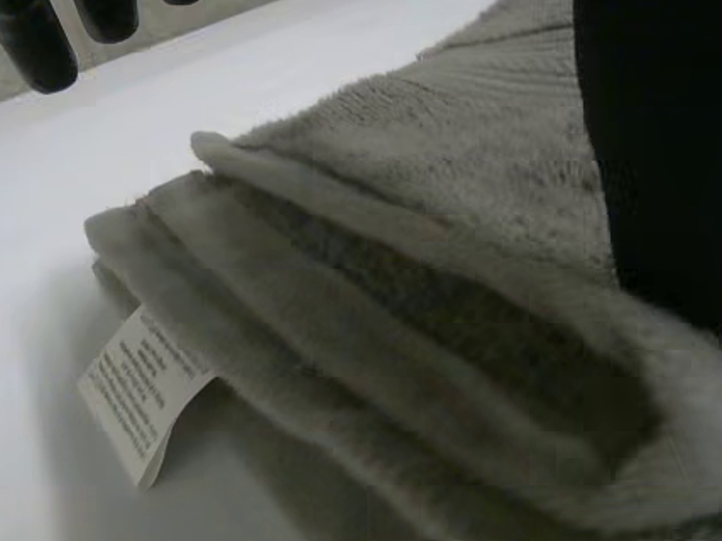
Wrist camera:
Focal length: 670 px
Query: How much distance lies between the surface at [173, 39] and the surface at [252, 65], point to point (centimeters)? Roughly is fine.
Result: 21 cm.
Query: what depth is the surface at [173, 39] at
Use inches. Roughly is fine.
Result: 24 in.
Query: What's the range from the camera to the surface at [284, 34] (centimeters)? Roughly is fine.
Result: 51 cm.
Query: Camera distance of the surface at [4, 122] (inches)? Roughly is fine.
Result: 19 in.
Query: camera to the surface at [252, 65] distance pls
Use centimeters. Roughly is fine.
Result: 45 cm.
